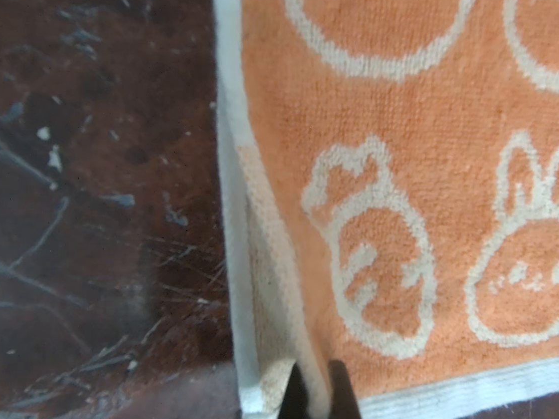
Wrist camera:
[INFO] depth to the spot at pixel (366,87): 8.5 cm
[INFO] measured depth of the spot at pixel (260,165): 8.7 cm
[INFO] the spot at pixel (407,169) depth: 9.2 cm
